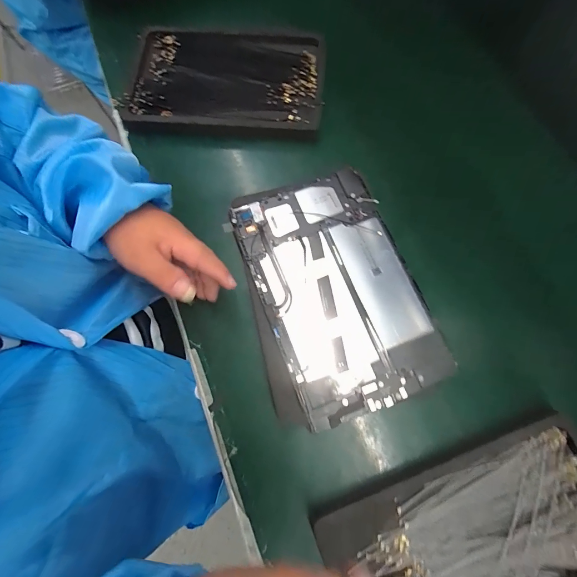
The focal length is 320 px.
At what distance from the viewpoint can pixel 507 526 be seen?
0.876 feet

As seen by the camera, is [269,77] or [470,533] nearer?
[470,533]

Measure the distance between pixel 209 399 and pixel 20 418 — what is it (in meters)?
0.163

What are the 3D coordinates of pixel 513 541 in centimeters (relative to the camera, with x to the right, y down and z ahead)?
(18.6, 20.9, 26.3)

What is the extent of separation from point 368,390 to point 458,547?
0.144 meters

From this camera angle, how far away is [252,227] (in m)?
0.341

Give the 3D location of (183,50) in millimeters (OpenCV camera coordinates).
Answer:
(-140, -317, 423)

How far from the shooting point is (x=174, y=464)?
0.317 meters

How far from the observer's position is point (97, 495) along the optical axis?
0.716ft

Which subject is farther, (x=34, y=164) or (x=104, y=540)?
(x=34, y=164)

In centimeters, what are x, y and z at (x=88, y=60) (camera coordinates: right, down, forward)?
(-46.6, -52.9, 73.7)

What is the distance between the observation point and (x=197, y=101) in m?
0.405

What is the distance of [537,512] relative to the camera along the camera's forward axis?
27.2 centimetres

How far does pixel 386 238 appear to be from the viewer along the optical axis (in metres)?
0.331

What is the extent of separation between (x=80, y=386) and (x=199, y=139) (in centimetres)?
31.9

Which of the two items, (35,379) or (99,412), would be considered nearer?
(35,379)

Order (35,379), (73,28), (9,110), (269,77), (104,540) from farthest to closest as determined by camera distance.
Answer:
(73,28) → (269,77) → (9,110) → (104,540) → (35,379)

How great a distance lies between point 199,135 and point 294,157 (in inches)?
4.91

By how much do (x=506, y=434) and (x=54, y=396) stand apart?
358mm

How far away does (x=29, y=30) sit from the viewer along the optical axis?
27.65 inches

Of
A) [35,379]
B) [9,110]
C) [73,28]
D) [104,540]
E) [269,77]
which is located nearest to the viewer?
[35,379]

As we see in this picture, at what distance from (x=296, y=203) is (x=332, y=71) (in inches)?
15.03

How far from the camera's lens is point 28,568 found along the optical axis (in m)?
0.159
